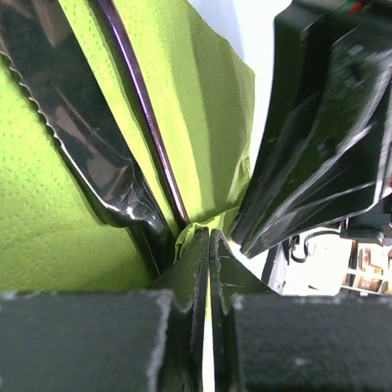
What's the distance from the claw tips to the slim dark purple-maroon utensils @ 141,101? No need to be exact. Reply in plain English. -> approx 3 inches
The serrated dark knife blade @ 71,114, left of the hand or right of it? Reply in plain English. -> Confirmed: left.
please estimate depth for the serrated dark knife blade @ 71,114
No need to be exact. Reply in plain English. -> Looks like 3 inches.
